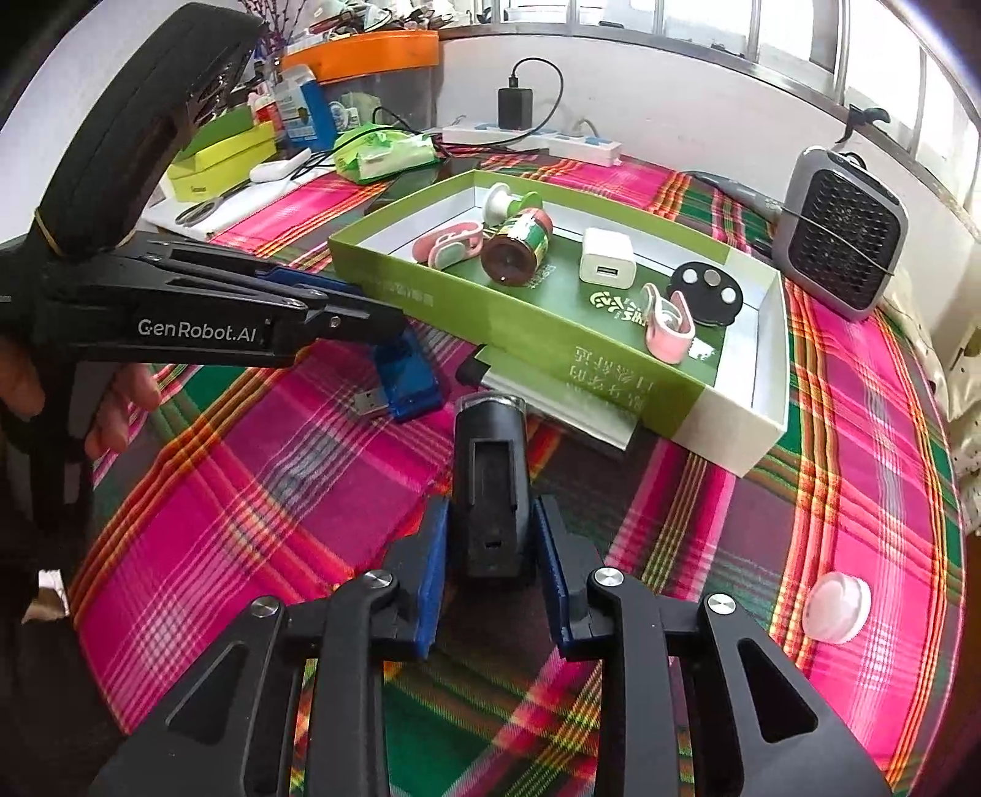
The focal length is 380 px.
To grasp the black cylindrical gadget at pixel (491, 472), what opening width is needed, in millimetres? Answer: Looks like 23 millimetres.
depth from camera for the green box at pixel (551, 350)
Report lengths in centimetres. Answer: Maybe 14.8 centimetres.
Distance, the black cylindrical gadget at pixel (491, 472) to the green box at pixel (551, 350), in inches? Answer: Estimated: 2.4 inches.
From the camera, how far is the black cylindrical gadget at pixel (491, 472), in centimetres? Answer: Looks like 11.3 centimetres.
